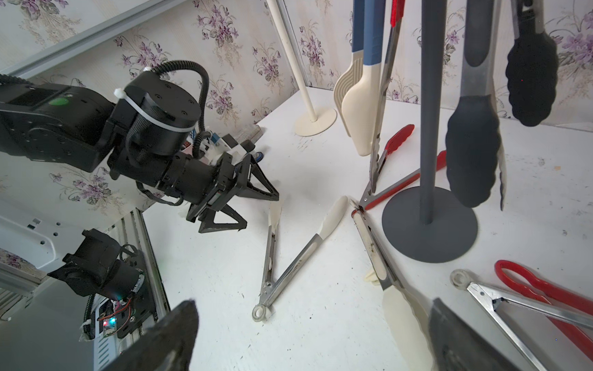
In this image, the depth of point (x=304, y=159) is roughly 60.6 centimeters.
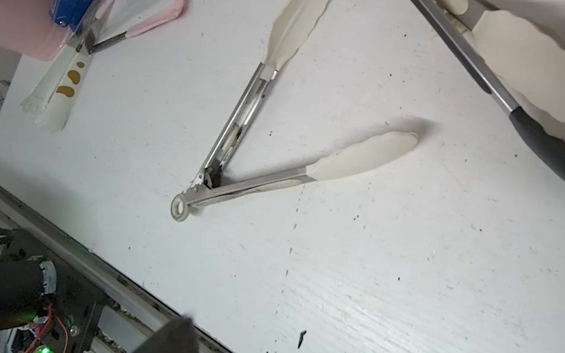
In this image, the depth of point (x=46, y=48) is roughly 61.8 centimeters.
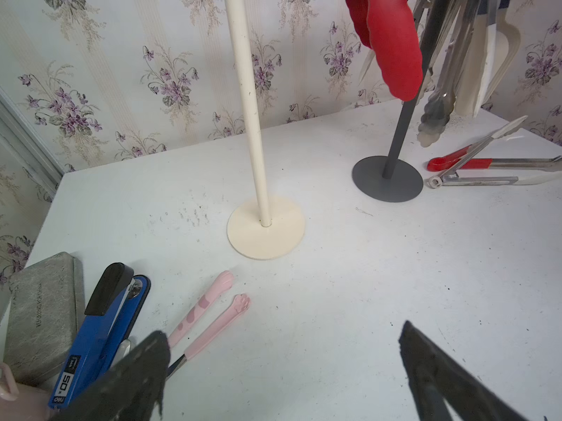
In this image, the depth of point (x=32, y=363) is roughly 27.1 centimeters.
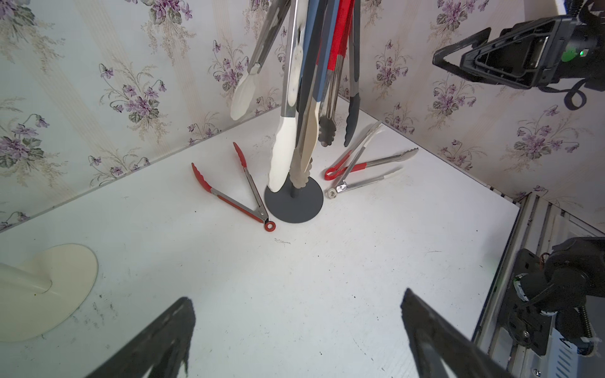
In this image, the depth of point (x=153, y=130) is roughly 51.6 centimeters.
